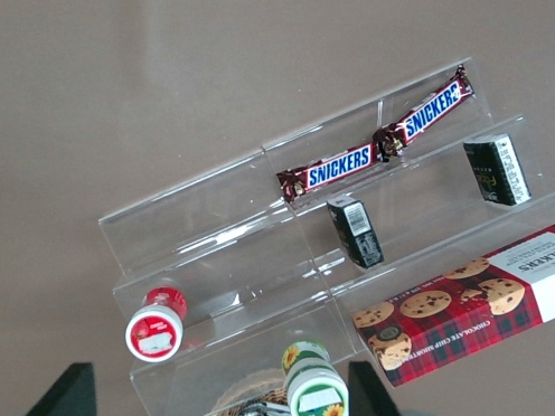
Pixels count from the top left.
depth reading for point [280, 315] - 45.9 cm
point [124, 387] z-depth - 59.6 cm
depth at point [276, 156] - 58.2 cm
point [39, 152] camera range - 55.4 cm
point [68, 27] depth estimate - 54.2 cm
